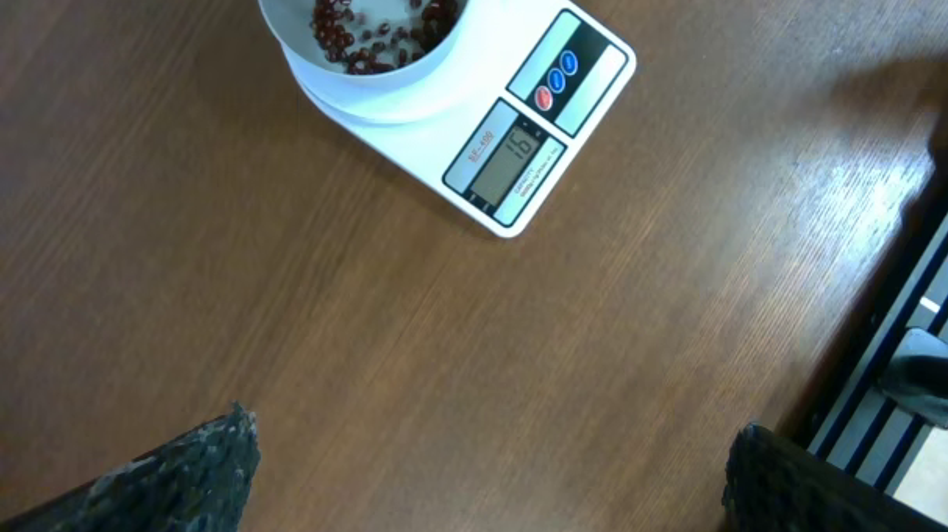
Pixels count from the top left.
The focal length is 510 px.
Move the end effector until it points at the scale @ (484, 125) — how far in each direction, sideways and vertical in m?
0.010 m to the left, then 0.011 m up
How much approach distance remains between the fingertips and the scale in m?
0.267 m
